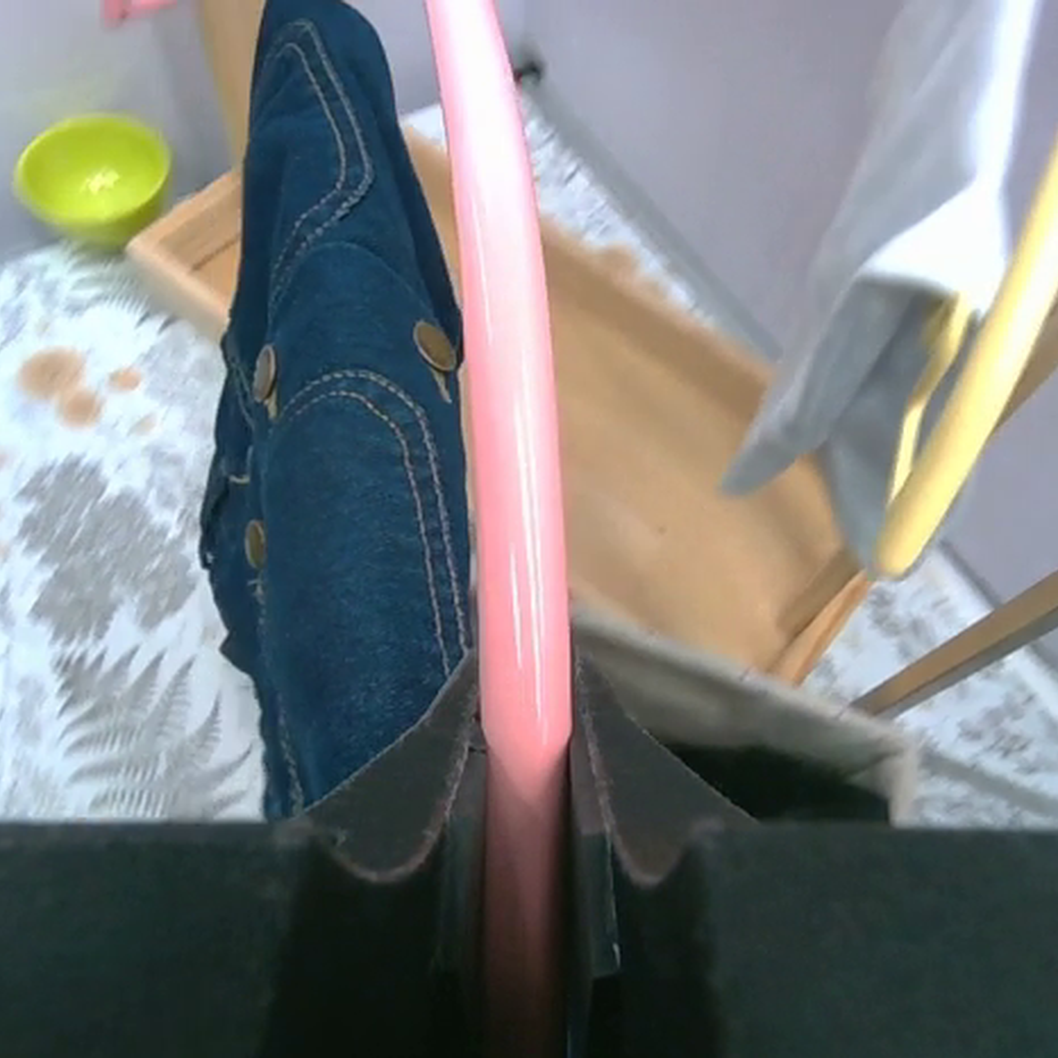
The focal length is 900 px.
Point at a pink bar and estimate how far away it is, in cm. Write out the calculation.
Location: (502, 271)
Edges: (477, 544), (563, 539)
Span in the image = √((563 − 477)² + (544 − 539)²) = 86 px
Physical span ≈ 1.0 cm
Distance = focal length × physical span / span in the image = 900 × 1.0 / 86 = 10.5 cm
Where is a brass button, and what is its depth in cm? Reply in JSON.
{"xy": [264, 375], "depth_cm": 22.9}
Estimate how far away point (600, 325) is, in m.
0.714
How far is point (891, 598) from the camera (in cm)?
64.2
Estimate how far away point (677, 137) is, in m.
0.735
